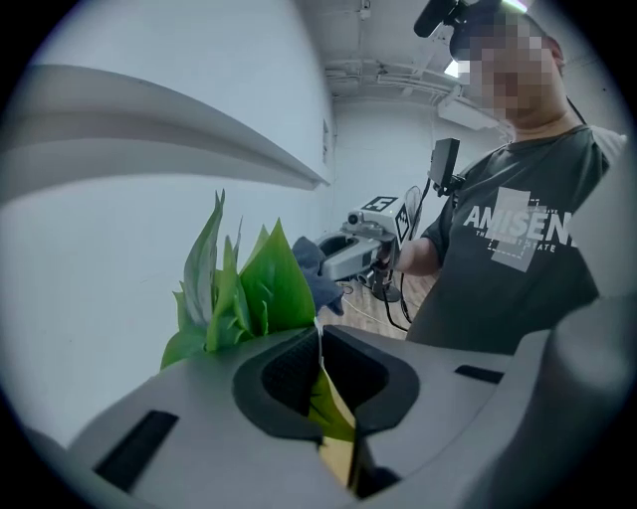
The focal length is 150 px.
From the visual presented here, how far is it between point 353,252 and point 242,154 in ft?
2.436

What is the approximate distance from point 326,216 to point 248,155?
198.4 centimetres

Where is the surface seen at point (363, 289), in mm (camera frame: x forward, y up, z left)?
(2106, -494, -664)

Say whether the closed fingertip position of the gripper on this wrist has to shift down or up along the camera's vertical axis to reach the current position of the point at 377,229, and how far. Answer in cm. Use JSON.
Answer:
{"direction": "up", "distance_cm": 9.4}

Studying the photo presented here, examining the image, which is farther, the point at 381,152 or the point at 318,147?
the point at 381,152

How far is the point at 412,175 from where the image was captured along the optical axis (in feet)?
6.798

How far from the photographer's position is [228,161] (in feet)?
1.700

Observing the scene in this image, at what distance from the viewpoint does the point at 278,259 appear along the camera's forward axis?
106 millimetres

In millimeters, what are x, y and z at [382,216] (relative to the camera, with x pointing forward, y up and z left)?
(209, 59, -96)

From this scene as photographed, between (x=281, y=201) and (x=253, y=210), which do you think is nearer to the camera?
(x=253, y=210)

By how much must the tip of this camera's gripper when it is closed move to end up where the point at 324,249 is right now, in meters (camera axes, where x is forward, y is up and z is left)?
(0.133, 0.065, -0.003)

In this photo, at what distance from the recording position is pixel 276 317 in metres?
0.105

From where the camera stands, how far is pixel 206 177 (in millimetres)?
434

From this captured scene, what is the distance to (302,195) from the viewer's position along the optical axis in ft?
4.928

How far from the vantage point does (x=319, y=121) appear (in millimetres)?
1337

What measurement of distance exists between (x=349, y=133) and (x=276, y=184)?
214.6 centimetres

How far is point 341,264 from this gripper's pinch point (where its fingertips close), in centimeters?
7.8

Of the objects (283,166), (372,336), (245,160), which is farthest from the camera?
(283,166)

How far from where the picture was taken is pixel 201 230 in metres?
0.456

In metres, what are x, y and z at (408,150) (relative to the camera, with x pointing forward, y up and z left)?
(1.961, 1.751, -1.495)

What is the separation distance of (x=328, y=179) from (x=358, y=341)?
240.6 centimetres

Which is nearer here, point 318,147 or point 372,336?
point 372,336

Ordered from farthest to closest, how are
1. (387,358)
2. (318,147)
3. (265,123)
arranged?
(318,147)
(265,123)
(387,358)

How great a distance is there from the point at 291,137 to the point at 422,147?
2495mm

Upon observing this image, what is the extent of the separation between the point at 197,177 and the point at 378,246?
59.3 cm

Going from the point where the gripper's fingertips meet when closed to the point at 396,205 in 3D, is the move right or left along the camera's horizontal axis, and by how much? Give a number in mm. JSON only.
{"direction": "right", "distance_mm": 113}

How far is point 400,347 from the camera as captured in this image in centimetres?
6.2
